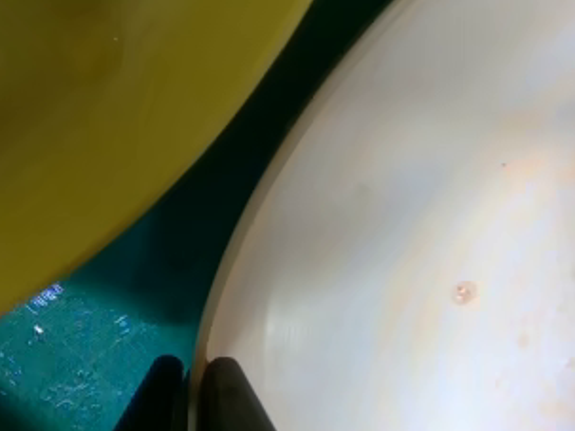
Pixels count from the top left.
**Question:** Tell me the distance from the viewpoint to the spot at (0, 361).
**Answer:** Depth: 10.2 cm.

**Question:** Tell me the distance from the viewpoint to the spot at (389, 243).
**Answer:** Depth: 10.8 cm.

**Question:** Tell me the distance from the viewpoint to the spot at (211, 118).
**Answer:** Depth: 6.9 cm.

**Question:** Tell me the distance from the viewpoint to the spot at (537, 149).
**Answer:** Depth: 10.9 cm.

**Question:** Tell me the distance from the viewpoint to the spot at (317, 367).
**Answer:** Depth: 11.3 cm.

